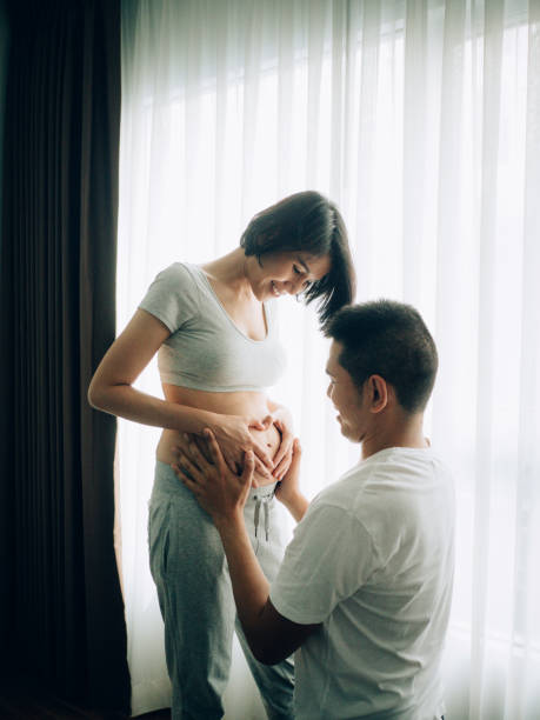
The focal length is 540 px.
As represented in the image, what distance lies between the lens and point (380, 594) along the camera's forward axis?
32.6 inches

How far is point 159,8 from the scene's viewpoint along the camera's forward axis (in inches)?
76.6

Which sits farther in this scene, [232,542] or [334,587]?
[232,542]

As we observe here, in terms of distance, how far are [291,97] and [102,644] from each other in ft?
6.59

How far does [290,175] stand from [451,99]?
0.51 m

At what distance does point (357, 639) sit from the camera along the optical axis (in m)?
0.85

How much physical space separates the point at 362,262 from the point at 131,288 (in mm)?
921

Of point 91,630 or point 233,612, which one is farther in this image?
point 91,630

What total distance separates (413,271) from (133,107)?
1265 mm

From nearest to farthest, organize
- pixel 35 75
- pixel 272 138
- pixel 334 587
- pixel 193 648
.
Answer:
1. pixel 334 587
2. pixel 193 648
3. pixel 272 138
4. pixel 35 75

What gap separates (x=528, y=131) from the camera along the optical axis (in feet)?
4.34

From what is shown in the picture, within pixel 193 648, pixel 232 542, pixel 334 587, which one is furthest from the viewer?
pixel 193 648

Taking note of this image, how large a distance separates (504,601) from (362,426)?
33.4 inches

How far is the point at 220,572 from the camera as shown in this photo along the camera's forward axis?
1194 millimetres

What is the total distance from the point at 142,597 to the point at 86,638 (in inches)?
11.8

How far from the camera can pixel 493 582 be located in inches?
56.7

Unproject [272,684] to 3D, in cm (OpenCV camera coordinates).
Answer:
(1, 78, 131)

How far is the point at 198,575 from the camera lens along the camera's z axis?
3.88 ft

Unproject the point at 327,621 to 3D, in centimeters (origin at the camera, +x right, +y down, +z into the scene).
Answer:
(9, 41, 86)

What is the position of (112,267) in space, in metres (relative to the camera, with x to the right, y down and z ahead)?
(-0.58, -0.34, 1.99)

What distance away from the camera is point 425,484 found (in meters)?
0.88

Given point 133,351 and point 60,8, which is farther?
point 60,8

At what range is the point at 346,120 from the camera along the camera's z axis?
61.7 inches
